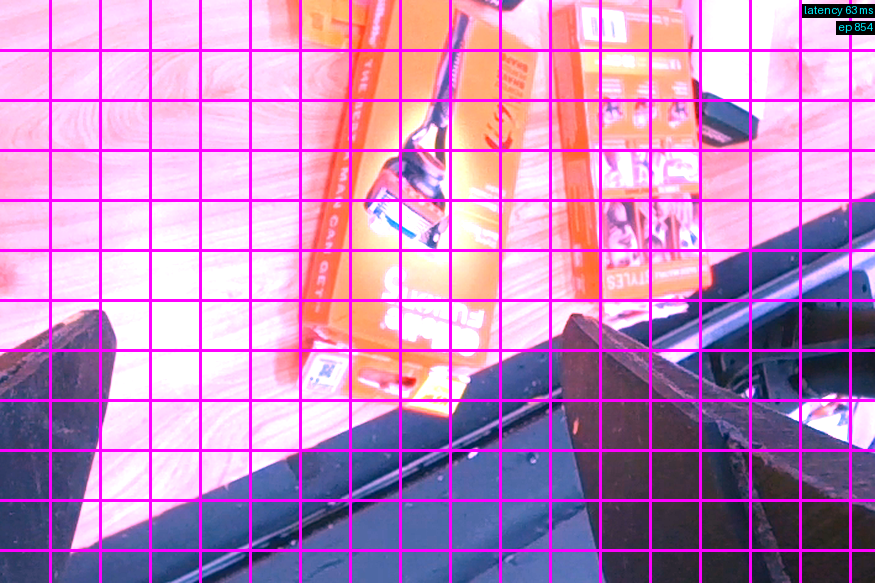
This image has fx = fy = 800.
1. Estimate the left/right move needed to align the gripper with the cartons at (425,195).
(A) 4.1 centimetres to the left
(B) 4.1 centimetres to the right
B
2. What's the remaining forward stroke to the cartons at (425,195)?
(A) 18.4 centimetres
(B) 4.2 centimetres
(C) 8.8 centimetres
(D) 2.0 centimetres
A
